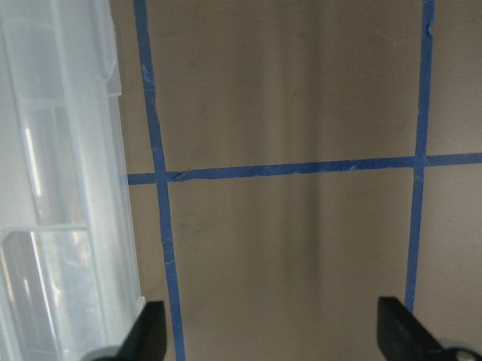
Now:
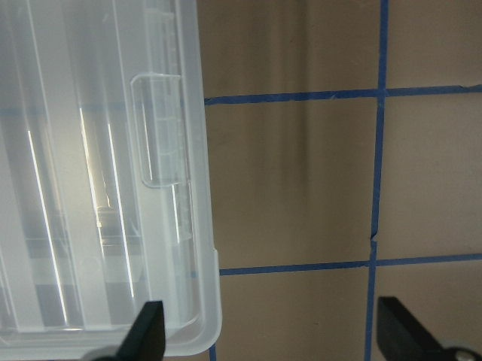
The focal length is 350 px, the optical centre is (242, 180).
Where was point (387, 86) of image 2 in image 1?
[428, 153]
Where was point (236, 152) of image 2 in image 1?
[221, 241]
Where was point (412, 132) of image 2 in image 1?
[460, 212]
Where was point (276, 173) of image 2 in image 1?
[275, 267]
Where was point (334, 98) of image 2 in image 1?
[355, 170]
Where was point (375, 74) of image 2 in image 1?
[412, 136]
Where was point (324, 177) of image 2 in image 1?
[341, 272]
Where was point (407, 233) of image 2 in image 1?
[448, 338]
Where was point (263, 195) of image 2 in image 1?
[258, 295]
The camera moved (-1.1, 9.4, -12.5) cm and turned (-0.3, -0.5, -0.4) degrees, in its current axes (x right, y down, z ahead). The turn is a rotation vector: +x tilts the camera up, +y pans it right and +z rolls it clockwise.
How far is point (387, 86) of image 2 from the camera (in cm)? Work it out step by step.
Same point in image 1: (428, 153)
Lens distortion: small
Without the rotation = (428, 153) rotated by (0.3, 0.5, 0.4) degrees = (432, 152)
Shift in y = 152 - 86 = 66 px
Pixels from centre = 152 - 180 = -28 px
Depth = (focal length * move down - pixels from centre * move ahead) / shift = (350 * 9.4 - (-28) * (-12.5)) / 66 = (3290 - 350) / 66 = 2940 / 66 = 44.5 cm
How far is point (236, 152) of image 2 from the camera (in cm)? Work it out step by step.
Same point in image 1: (221, 241)
Lens distortion: small
Without the rotation = (221, 241) rotated by (0.3, 0.5, 0.4) degrees = (224, 239)
Shift in y = 239 - 152 = 87 px
Pixels from centre = 239 - 180 = 59 px
Depth = (focal length * move down - pixels from centre * move ahead) / shift = (350 * 9.4 - 59 * (-12.5)) / 87 = (3290 - (-737.5)) / 87 = 4027.5 / 87 = 46.3 cm
